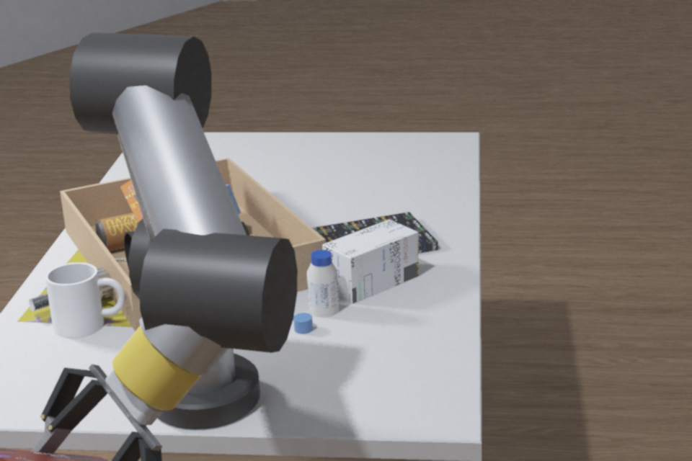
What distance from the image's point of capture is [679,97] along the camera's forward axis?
15.018ft

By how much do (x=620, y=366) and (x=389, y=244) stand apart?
1.22m

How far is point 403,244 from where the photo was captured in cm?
178.5

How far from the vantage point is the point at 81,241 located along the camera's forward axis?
1925 millimetres

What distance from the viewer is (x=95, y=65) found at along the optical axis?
4.050 feet

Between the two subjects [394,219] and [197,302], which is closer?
[197,302]

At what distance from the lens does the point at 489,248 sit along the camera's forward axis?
341.5cm

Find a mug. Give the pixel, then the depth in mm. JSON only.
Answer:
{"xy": [78, 299], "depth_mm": 1669}

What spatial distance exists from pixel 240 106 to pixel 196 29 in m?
1.26

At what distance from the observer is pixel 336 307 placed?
172.6cm

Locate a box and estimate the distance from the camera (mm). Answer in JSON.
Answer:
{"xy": [374, 259], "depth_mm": 1755}

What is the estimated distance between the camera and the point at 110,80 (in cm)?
122.7

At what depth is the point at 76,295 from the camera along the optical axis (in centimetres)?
166.5

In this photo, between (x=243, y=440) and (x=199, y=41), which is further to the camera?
(x=243, y=440)

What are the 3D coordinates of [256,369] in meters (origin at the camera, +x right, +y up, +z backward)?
(-0.114, -0.177, -1.530)

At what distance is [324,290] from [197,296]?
0.65 metres

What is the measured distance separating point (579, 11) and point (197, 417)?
4.75 m

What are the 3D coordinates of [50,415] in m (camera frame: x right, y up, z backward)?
(-0.286, -0.179, -1.165)

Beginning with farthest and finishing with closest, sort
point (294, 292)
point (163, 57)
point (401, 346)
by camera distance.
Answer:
point (401, 346), point (163, 57), point (294, 292)
